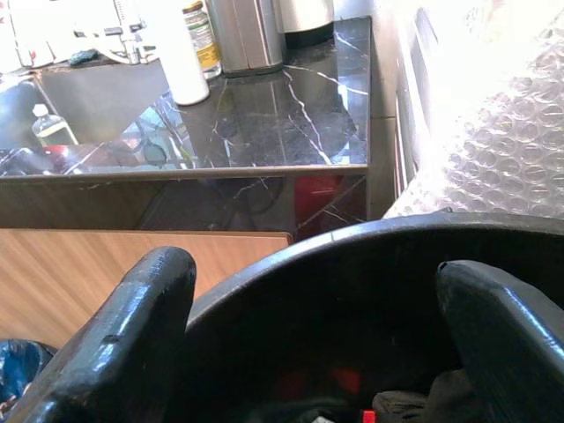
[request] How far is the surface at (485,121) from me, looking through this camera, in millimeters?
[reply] The depth of the surface at (485,121) is 160 mm.
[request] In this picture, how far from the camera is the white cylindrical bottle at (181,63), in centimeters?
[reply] The camera sees the white cylindrical bottle at (181,63) at a depth of 53.6 cm.
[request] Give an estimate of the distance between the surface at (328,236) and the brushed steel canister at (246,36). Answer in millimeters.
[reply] A straight line from the surface at (328,236) to the brushed steel canister at (246,36) would be 511 mm long.
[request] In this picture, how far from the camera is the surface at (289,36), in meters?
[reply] Seen from the camera, the surface at (289,36) lies at a depth of 0.651 m.
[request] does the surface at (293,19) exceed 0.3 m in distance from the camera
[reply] yes
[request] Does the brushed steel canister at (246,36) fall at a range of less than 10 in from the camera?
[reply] no
